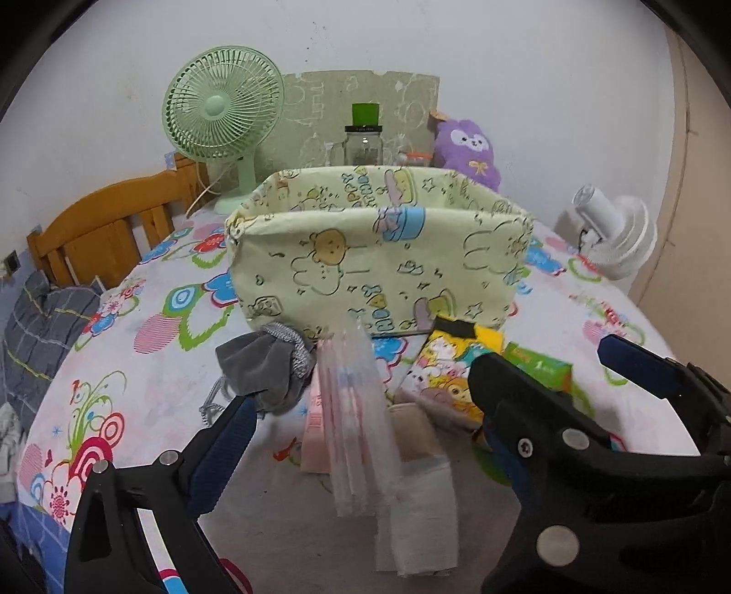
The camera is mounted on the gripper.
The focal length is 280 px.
Comparing the white folded cloth at (418, 511) and the tabletop at (151, 320), the more distant object is the tabletop.
How much farther pixel (192, 252) is than pixel (509, 315) from the camera: 106 mm.
The estimated depth of pixel (428, 361) from the camera is 162 mm.
The photo places the fabric bin at (378, 256) at a depth of 160 mm.
Along the camera's viewing axis, the grey drawstring pouch at (265, 365) is 143 mm out.
Straight-line distance, pixel (269, 285) to pixel (428, 361): 106 mm.
Comparing pixel (210, 315) with pixel (444, 486), the nearer to the camera is pixel (444, 486).
The camera sees pixel (269, 285) at a depth of 164 mm.
